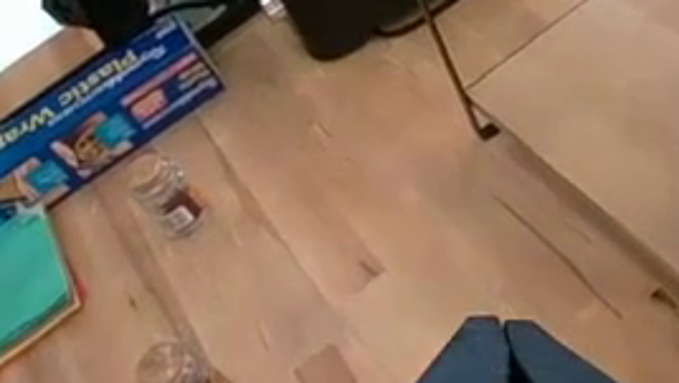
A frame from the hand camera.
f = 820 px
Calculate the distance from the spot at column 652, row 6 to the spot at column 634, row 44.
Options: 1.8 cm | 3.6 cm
3.6 cm
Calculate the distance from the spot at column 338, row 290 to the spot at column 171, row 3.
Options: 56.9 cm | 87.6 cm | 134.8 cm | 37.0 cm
37.0 cm
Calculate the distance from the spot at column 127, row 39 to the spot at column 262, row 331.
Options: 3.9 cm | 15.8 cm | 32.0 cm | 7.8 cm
32.0 cm
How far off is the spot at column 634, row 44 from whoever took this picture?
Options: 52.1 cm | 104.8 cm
52.1 cm
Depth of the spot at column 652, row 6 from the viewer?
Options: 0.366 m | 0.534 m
0.534 m
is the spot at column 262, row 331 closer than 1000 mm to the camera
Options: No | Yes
Yes
